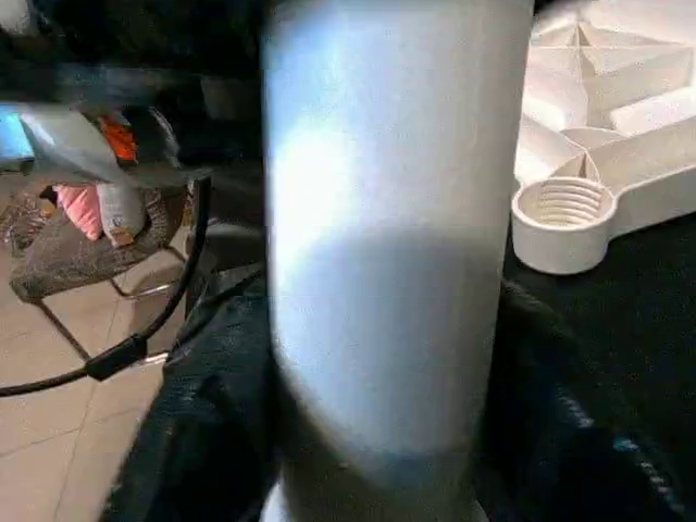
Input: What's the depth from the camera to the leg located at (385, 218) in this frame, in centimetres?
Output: Around 6.2 centimetres.
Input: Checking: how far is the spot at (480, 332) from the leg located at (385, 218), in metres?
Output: Around 0.027 metres.
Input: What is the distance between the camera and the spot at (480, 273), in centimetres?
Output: Around 6.9 centimetres.
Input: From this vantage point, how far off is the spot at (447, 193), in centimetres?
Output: Around 6.2 centimetres.
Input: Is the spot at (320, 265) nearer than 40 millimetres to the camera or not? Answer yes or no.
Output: No.
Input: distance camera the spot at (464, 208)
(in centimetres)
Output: Around 6.4 centimetres.
